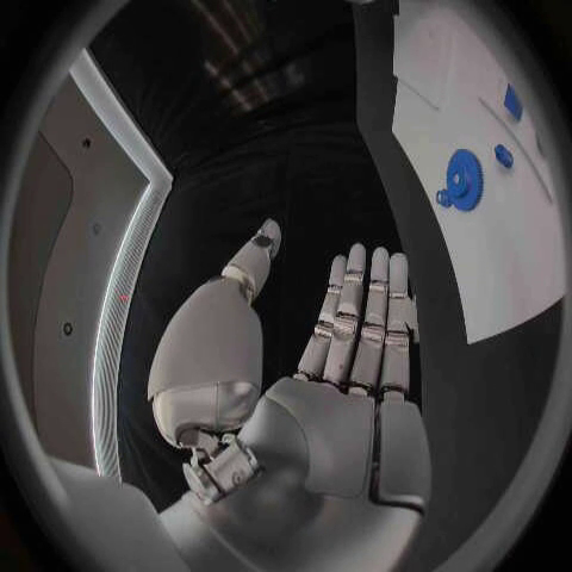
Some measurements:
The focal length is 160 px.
Can you tell how far the point at (342, 185) is from the camera?
[1] 1307 millimetres
[2] 491 millimetres
[3] 801 millimetres
3
Give the 3D distance separating the point at (389, 185) and the point at (327, 119).
[1] 994 millimetres
[2] 1785 millimetres
1
what is distance of the point at (389, 185) to the camera
[1] 349 millimetres
[2] 242 millimetres
[3] 503 millimetres
1
How far into the scene is the point at (430, 250), counting from the camera?
[1] 81 millimetres
[2] 131 millimetres
[3] 50 millimetres
[4] 212 millimetres
4
